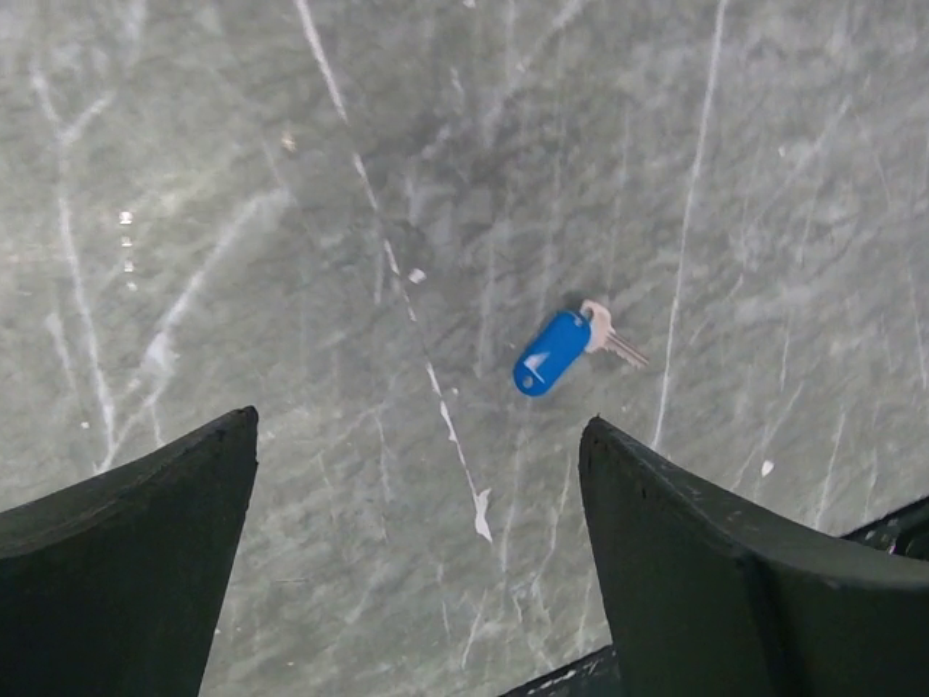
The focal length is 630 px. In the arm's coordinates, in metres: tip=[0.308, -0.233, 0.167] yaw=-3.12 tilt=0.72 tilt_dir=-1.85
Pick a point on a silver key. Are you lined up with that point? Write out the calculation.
Silver key: pixel (604, 340)
Spot straight below the gripper: (348, 324)
Gap right in the picture ≈ 0.132 m
Gap up in the picture ≈ -0.012 m
Picture right, in the arm's axes = (cos(yaw), sin(yaw)) = (cos(-3.12), sin(-3.12)) = (-1.000, -0.022)
Picture up, in the arm's axes = (-sin(yaw), cos(yaw)) = (0.022, -1.000)
Move = gap right × picture right + gap up × picture up = 0.132 × (-1.000, -0.022) + (-0.012) × (0.022, -1.000) = (-0.132, 0.009) m
New position = tip + move = (0.308, -0.233) + (-0.132, 0.009) = (0.176, -0.224) m
Length of the move = √((-0.132)² + 0.009²) = 0.132 m
Lined up (within 0.02 m)? 0.132 ≥ 0.02, so no
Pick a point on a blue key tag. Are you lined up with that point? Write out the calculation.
Blue key tag: pixel (558, 347)
Spot straight below the gripper: (348, 324)
Gap right in the picture ≈ 0.100 m
Gap up in the picture ≈ -0.012 m
Picture right, in the arm's axes = (cos(yaw), sin(yaw)) = (cos(-3.12), sin(-3.12)) = (-1.000, -0.022)
Picture up, in the arm's axes = (-sin(yaw), cos(yaw)) = (0.022, -1.000)
Move = gap right × picture right + gap up × picture up = 0.100 × (-1.000, -0.022) + (-0.012) × (0.022, -1.000) = (-0.100, 0.010) m
New position = tip + move = (0.308, -0.233) + (-0.100, 0.010) = (0.208, -0.223) m
Length of the move = √((-0.100)² + 0.010²) = 0.100 m
Lined up (within 0.02 m)? 0.100 ≥ 0.02, so no
